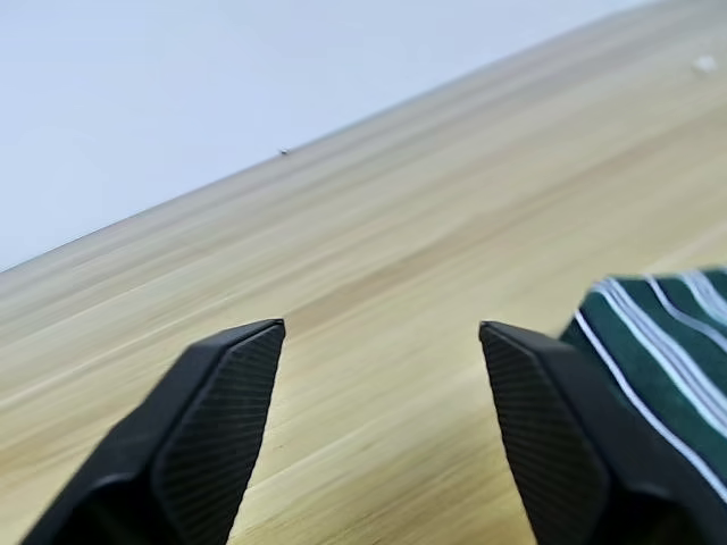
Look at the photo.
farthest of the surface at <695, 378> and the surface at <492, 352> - The surface at <695, 378>.
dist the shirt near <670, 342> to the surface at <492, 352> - 5.6 inches.
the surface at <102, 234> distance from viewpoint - 24.2 inches.
